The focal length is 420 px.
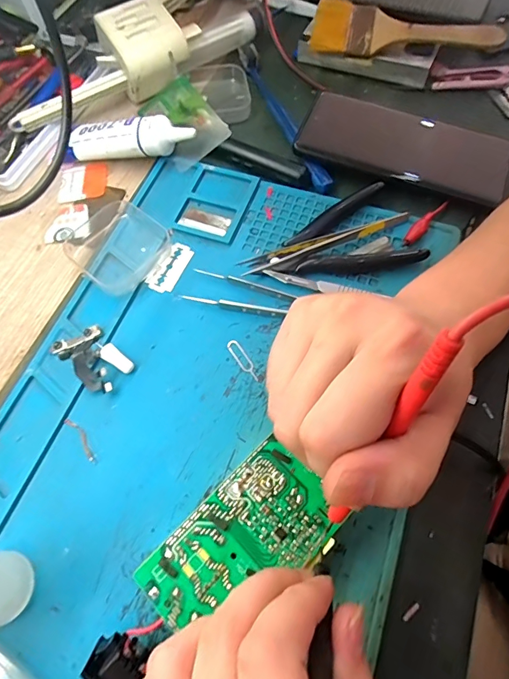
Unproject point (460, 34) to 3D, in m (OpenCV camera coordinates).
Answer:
(0.179, -0.264, 0.358)

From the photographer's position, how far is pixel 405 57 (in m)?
0.366

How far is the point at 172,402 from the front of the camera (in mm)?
266

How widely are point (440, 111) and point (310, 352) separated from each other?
1.094 ft

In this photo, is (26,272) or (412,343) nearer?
(412,343)

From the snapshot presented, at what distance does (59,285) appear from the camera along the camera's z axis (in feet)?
1.015

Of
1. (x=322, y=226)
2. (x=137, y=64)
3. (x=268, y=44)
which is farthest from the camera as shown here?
(x=268, y=44)

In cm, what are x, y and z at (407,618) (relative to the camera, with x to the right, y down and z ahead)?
(7.7, 14.1, 21.6)

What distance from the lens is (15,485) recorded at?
9.72 inches

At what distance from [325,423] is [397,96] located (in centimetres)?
37.0

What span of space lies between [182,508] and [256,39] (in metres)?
0.414

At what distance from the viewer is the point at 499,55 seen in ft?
1.290

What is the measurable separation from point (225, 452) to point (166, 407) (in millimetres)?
48

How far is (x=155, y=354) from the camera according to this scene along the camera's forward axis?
0.920ft

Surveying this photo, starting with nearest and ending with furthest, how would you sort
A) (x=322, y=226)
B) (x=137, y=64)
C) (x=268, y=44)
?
(x=322, y=226), (x=137, y=64), (x=268, y=44)

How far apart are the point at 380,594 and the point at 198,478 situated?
11.3cm

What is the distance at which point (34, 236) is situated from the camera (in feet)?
1.087

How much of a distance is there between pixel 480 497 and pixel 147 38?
423mm

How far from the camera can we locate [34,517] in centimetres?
24.0

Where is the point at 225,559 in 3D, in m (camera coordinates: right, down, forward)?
(-0.015, 0.108, 0.208)

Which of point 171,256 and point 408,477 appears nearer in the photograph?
point 408,477

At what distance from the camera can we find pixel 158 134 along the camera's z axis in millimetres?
329
